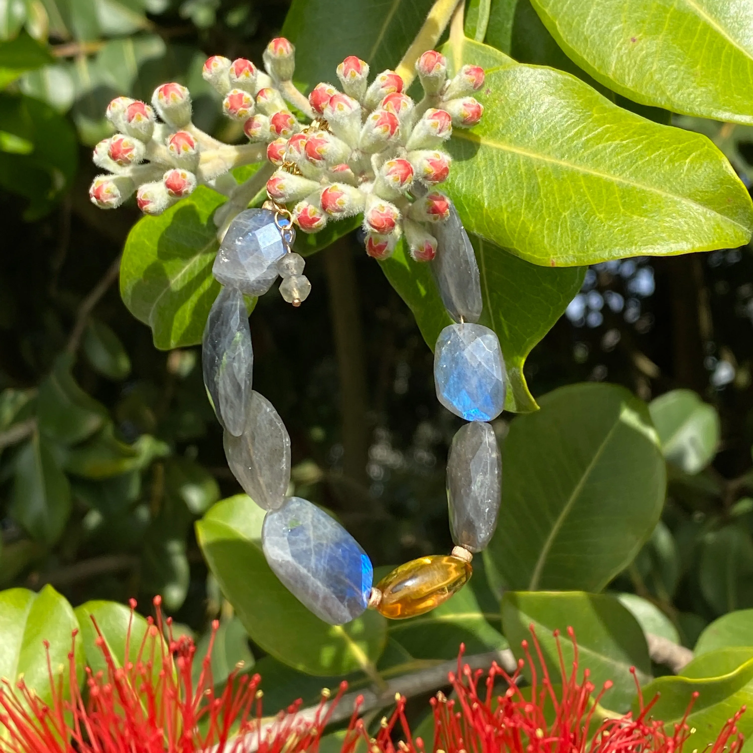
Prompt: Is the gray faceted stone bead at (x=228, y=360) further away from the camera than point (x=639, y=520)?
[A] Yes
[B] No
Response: B

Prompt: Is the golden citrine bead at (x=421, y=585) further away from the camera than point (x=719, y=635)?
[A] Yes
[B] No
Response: B

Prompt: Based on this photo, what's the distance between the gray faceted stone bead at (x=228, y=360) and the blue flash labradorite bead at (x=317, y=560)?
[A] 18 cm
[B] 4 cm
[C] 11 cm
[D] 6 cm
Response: B

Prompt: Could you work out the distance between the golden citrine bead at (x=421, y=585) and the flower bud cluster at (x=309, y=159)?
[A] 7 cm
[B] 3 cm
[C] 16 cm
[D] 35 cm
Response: A

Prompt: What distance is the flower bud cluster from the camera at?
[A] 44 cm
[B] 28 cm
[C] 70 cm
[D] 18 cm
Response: D

